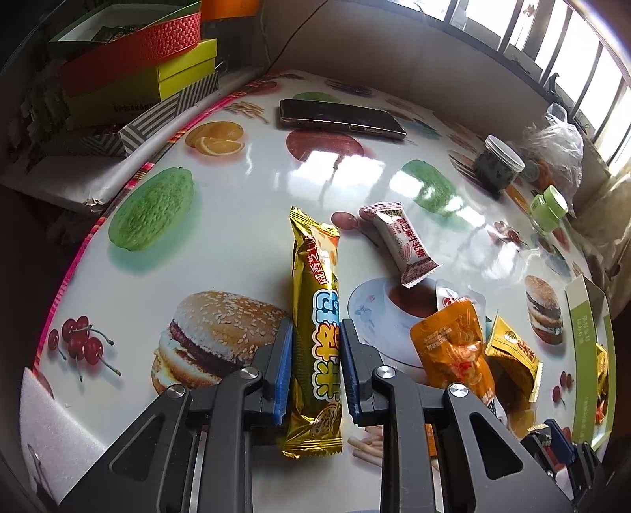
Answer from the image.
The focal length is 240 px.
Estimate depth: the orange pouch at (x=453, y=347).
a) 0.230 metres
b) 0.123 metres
b)
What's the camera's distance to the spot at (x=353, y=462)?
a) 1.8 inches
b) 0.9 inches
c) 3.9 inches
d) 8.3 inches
c)
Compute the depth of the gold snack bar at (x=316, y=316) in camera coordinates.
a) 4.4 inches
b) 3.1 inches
a)
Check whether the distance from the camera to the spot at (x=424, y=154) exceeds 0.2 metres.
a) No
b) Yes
b)
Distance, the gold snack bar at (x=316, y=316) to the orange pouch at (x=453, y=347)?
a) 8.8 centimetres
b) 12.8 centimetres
a)
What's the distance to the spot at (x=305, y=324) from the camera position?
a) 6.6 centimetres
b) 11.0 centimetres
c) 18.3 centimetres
b)
